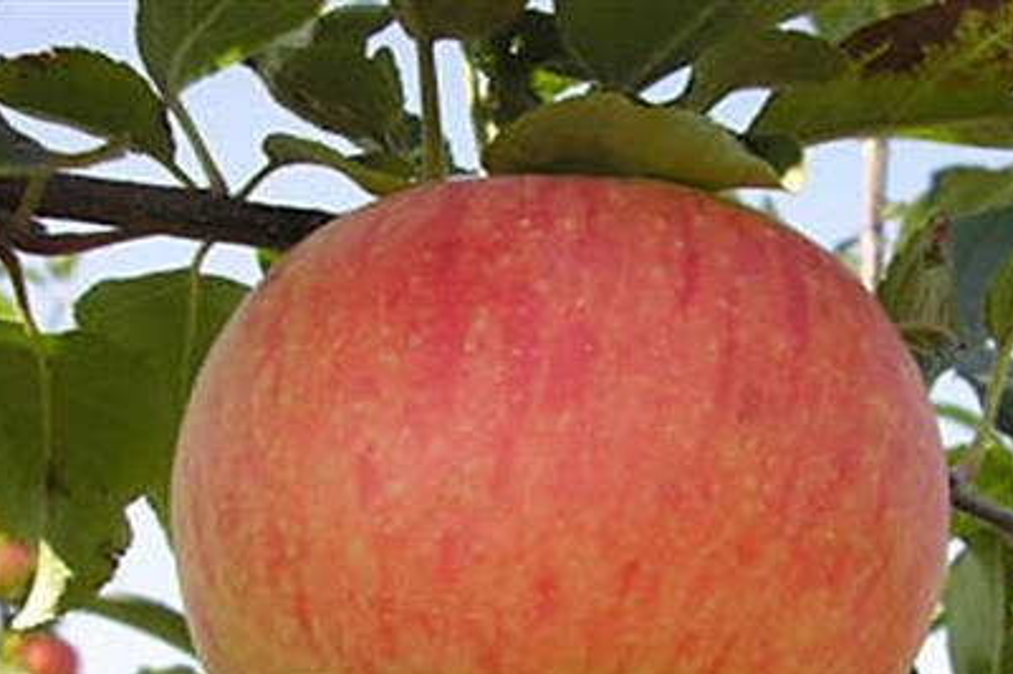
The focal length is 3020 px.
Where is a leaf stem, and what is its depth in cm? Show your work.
Location: (430, 109)
Edge pixels: (423, 29), (435, 180)
Apparent span = √((435 - 423)² + (180 - 29)²) = 151 px
Actual span ≈ 1.5 cm
Distance = focal length · actual span / apparent span = 3020 · 1.5 / 151 = 30.0 cm
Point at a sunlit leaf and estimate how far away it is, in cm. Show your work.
Location: (627, 145)
Edge pixels: (496, 137), (776, 172)
Apparent span = √((776 - 496)² + (172 - 137)²) = 282 px
Actual span ≈ 2.7 cm
Distance = focal length · actual span / apparent span = 3020 · 2.7 / 282 = 28.9 cm
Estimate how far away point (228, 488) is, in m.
0.28
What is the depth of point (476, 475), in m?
0.27
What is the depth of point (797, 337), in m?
0.28
